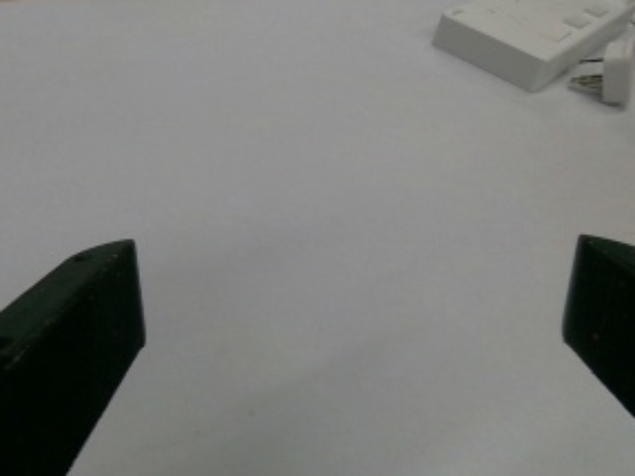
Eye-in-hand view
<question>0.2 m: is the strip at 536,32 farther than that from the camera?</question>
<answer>Yep</answer>
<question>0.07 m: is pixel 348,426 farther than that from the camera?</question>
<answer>Yep</answer>
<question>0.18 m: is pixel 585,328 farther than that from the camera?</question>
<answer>Nope</answer>
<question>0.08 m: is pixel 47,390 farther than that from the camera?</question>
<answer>Nope</answer>
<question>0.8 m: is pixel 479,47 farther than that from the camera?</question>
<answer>Nope</answer>
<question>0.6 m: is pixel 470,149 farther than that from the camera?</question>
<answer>Nope</answer>
